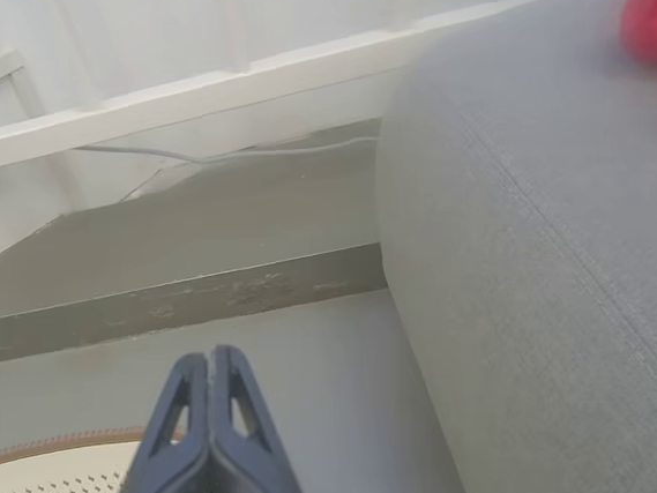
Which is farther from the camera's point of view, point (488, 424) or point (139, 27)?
point (139, 27)

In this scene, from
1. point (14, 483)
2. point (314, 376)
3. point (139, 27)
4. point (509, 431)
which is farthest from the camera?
point (139, 27)

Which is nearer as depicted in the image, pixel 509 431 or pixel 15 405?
pixel 509 431

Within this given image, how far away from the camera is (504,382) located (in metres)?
0.28

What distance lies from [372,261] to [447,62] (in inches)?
12.82

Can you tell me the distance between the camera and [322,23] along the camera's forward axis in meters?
0.87

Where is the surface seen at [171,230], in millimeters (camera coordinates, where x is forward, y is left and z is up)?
(779, 222, 24)

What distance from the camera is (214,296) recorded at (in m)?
0.70

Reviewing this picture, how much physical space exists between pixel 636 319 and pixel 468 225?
120 mm

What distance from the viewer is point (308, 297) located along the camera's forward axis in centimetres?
72.3

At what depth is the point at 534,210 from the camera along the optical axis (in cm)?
28.3

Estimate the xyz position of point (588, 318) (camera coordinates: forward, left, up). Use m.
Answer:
(0.237, -0.096, -0.027)

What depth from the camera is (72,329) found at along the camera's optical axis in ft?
2.29

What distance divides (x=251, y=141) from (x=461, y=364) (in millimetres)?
656

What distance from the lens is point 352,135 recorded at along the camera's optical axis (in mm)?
903

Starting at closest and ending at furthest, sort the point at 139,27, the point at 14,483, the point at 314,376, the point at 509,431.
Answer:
the point at 509,431, the point at 14,483, the point at 314,376, the point at 139,27

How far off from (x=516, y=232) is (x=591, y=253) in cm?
4.4

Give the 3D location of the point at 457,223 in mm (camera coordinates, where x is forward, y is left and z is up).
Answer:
(341, -70, 13)

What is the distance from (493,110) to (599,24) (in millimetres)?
79

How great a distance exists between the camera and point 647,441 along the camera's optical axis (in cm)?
20.2

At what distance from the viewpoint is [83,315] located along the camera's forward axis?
691 mm

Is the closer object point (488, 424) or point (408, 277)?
point (488, 424)

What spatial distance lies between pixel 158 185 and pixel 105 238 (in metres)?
0.14
